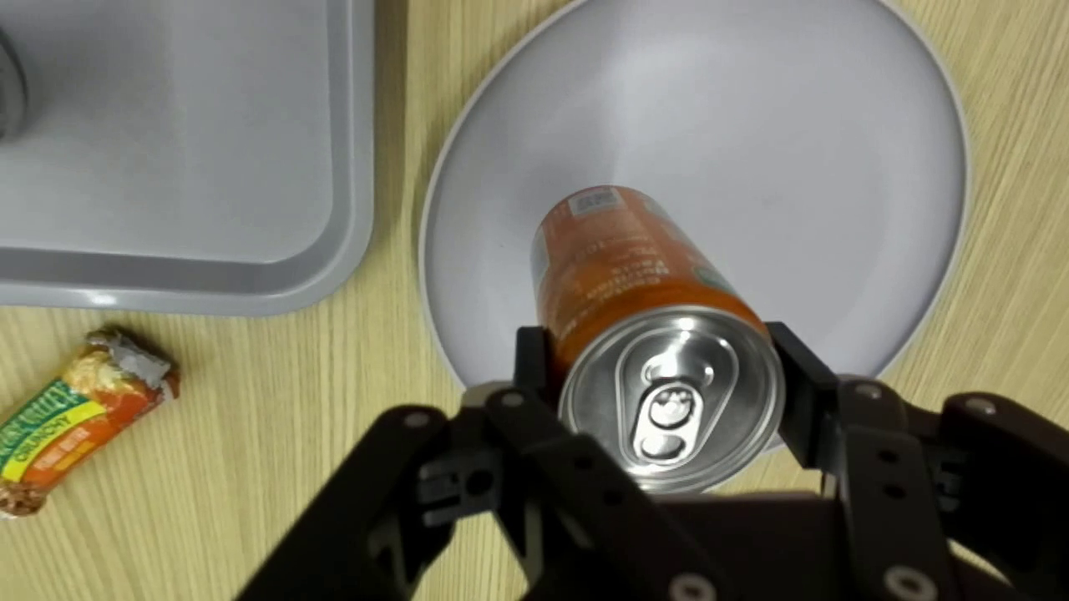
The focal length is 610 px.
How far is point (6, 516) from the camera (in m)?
0.310
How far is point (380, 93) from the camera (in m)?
0.256
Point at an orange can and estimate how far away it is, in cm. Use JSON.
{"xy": [666, 361], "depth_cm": 14.3}
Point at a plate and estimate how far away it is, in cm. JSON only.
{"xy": [766, 109], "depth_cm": 27.3}
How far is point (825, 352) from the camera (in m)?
0.340
